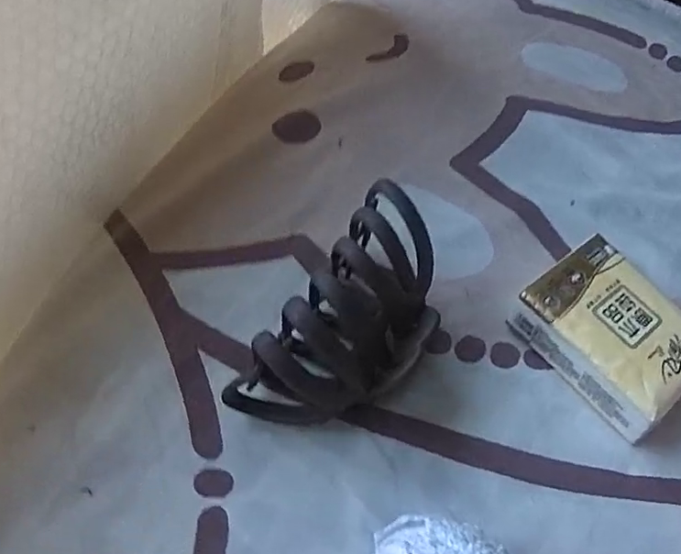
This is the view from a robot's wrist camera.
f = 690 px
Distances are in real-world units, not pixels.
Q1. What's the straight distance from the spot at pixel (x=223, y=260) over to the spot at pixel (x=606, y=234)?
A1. About 0.178 metres, straight-line.

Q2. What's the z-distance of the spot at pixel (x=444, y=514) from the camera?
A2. It's about 0.236 metres away.

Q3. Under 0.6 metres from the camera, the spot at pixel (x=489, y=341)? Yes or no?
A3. Yes.

